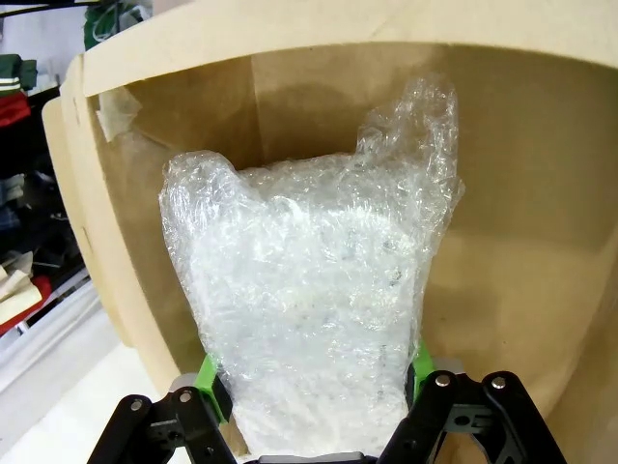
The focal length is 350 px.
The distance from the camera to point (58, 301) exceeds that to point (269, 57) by 1.20 metres.
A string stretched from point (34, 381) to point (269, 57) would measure 1.51 metres.
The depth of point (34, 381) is 0.98 metres.
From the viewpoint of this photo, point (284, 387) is 0.12 metres away.
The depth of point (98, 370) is 1.07 metres.
